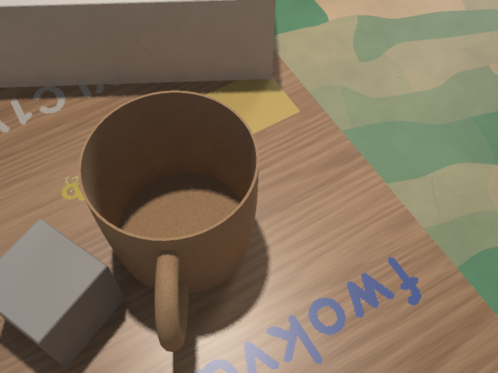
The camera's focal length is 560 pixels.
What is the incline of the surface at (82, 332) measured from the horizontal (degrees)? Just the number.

90

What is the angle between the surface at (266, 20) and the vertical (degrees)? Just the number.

0

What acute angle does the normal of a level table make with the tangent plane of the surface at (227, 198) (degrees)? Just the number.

90

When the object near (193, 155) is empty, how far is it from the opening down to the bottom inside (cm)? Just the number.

6.9

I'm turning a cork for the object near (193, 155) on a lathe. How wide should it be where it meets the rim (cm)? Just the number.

8.0

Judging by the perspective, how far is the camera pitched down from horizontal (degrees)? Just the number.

59

